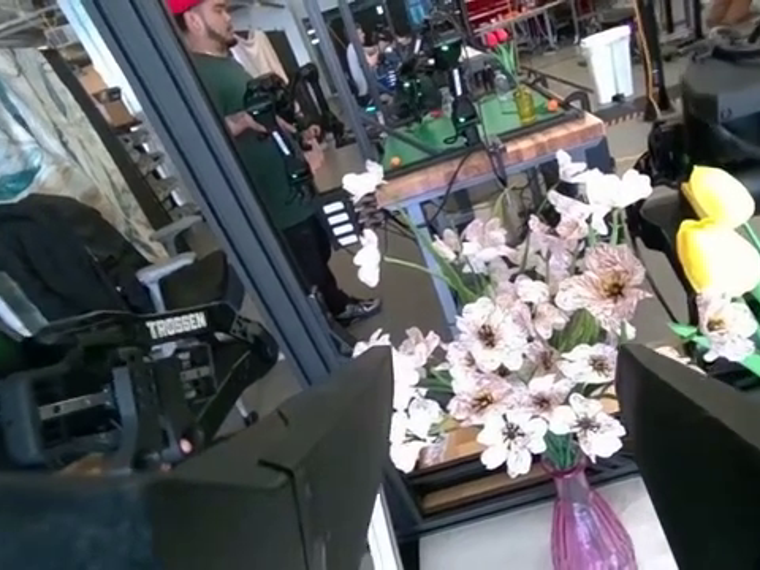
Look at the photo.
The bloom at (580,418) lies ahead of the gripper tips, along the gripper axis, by four inches.
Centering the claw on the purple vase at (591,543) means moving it four inches to the right and eleven inches down.
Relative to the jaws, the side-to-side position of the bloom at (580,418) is two inches to the right.
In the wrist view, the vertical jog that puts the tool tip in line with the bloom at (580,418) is four inches down.
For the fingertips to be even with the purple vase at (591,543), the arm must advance eight inches.
